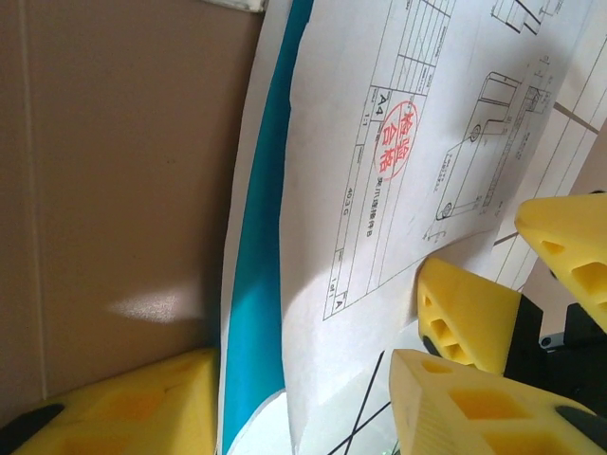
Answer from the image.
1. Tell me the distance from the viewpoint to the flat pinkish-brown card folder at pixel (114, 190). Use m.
0.062 m.
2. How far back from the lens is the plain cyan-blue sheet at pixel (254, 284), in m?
0.093 m.
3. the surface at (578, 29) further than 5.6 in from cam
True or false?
True.
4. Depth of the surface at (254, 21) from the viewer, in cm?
6.7 cm.
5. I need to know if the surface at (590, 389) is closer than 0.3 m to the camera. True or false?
True.
